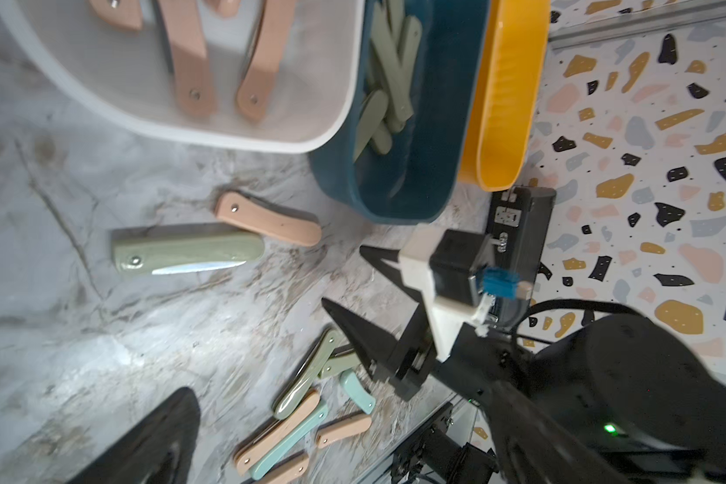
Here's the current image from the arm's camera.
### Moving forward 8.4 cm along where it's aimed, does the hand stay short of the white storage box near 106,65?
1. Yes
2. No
1. Yes

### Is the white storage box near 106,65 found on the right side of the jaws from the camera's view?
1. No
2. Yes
1. No

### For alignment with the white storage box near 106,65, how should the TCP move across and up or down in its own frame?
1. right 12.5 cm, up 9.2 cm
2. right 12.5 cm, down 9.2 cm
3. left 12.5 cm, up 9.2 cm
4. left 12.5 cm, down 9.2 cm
3. left 12.5 cm, up 9.2 cm

